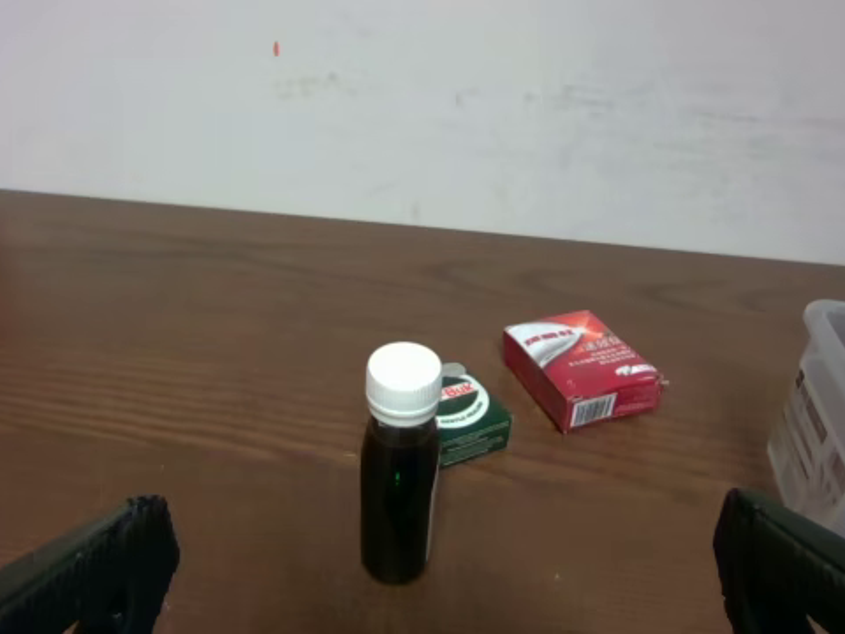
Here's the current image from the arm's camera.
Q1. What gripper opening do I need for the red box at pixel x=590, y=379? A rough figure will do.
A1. 3 inches

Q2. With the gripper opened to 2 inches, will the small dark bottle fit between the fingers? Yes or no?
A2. yes

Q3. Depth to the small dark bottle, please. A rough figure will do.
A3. 8 inches

